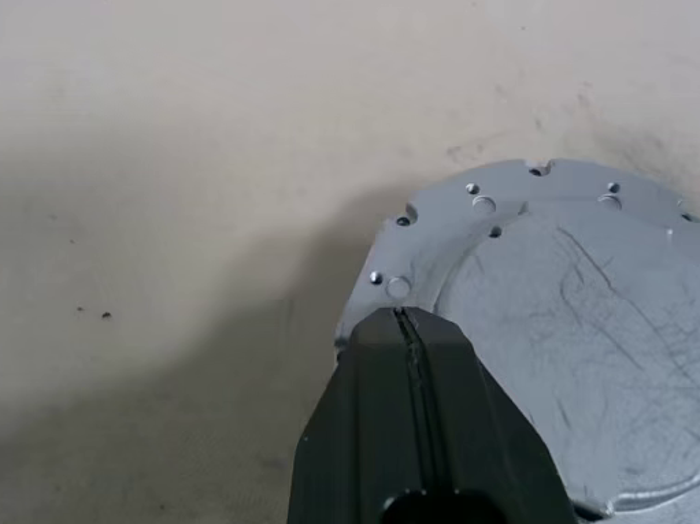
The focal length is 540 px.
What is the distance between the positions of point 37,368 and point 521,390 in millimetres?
95

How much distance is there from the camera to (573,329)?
0.10m

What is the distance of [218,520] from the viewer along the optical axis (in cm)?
10.5

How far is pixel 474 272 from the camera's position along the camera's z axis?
0.10 m

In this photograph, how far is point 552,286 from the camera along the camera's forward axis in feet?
0.34

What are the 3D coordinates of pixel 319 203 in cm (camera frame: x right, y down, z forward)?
(-0.8, -1.6, 15.2)

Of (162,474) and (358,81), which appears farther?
(358,81)

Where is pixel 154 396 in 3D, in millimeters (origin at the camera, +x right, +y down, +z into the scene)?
(-42, 29, 113)

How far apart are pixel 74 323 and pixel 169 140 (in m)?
0.06

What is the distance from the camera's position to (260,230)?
141 mm

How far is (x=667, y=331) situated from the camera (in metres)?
0.10

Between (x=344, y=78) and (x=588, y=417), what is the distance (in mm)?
132

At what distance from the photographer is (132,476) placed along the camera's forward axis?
0.344ft

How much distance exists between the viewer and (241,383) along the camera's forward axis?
0.392ft

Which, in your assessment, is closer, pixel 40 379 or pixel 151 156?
pixel 40 379

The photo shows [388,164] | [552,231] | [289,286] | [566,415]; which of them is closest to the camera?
[566,415]

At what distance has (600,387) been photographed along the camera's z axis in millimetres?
92

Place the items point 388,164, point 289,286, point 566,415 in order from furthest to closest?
point 388,164 > point 289,286 > point 566,415

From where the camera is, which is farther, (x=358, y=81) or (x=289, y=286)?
(x=358, y=81)

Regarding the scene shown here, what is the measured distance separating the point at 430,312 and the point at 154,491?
0.07 m

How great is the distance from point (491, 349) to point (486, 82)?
0.431ft

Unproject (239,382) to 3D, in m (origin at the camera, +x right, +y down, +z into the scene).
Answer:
(-0.025, 0.027, 0.120)
